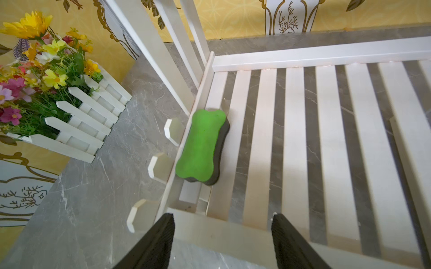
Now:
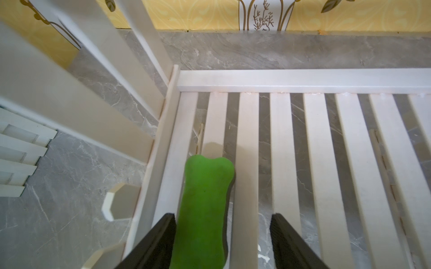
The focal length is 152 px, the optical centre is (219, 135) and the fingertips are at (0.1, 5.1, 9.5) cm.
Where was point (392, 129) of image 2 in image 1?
[398, 88]
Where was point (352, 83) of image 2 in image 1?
[360, 53]
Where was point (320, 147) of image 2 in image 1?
[327, 103]
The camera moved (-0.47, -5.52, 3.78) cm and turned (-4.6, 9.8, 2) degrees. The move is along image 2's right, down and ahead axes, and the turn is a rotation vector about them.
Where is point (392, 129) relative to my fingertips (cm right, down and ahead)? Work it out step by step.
Same point in image 1: (398, 88)
Lens distortion: small
Without the rotation = (398, 88) rotated by (4.6, -9.8, -2) degrees = (348, 78)
Parallax in y = 78 - 129 = -51 px
Pixels from centre = 78 - 135 = -57 px
Depth = (focal length * move down - pixels from centre * move ahead) / parallax = (152 * (-5.52) - (-57) * 3.78) / (-51) = (-839.04 - (-215.46)) / (-51) = -623.58 / (-51) = 12.2 cm
Right of the camera = (x - centre x) * depth / focal length = (392 - 219) * 12.2 / 152 = 13.9 cm
Down from the camera = (y - centre y) * depth / focal length = (129 - 135) * 12.2 / 152 = -0.5 cm
From the fingertips = (right, down, depth) - fingertips = (13.9, -0.5, 12.2) - (0.1, 5.1, 9.5) = (13.8, -5.6, 2.7) cm
If I closed now, would that point be between the fingertips? no
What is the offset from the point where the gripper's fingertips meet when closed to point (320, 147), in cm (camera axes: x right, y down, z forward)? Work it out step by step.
Same point in image 1: (327, 103)
Lens distortion: small
Without the rotation = (327, 103) rotated by (4.6, -9.8, -2) degrees = (292, 91)
Parallax in y = 91 - 147 = -56 px
Pixels from centre = 91 - 135 = -44 px
Depth = (focal length * move down - pixels from centre * move ahead) / parallax = (152 * (-5.52) - (-44) * 3.78) / (-56) = (-839.04 - (-166.32)) / (-56) = -672.72 / (-56) = 12.0 cm
Right of the camera = (x - centre x) * depth / focal length = (320 - 219) * 12.0 / 152 = 8.0 cm
Down from the camera = (y - centre y) * depth / focal length = (147 - 135) * 12.0 / 152 = 0.9 cm
From the fingertips = (right, down, depth) - fingertips = (8.0, 0.9, 12.0) - (0.1, 5.1, 9.5) = (7.9, -4.2, 2.5) cm
If I closed now, would that point be between the fingertips? no
